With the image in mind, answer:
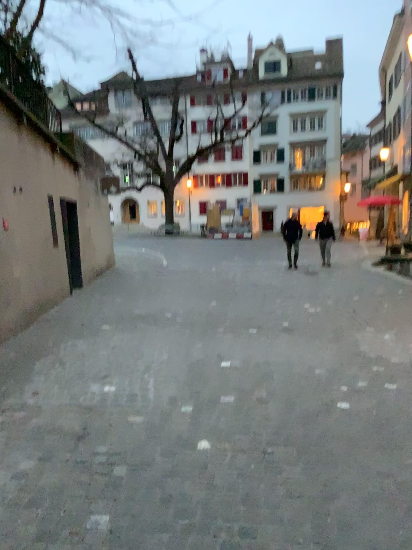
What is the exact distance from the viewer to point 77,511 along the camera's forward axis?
7.03 feet

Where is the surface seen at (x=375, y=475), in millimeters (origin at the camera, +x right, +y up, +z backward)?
(910, -1097, -2434)

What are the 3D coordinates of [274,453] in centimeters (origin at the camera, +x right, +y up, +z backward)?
(41, -108, -266)

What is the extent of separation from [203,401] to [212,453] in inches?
29.9

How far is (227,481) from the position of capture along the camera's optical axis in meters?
2.39

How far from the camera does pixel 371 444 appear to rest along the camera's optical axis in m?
2.75

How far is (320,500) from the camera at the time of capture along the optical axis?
2.22 metres

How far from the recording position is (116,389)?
3.67m

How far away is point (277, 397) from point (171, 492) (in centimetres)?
140

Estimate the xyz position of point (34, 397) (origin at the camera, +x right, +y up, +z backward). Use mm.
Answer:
(-1311, -985, -3500)

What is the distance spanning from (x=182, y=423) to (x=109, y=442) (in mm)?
513

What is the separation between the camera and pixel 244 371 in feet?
13.4

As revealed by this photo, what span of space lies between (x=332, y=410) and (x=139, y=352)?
2.13 m

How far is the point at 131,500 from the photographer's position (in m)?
2.22

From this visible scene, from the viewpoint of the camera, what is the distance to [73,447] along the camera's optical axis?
2732mm

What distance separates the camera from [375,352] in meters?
4.54
